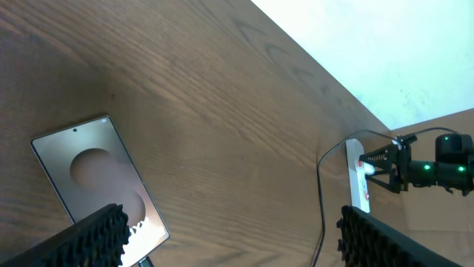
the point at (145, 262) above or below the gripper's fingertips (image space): Below.
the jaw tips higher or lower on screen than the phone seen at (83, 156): Lower.
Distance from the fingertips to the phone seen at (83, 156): 22.6 cm.
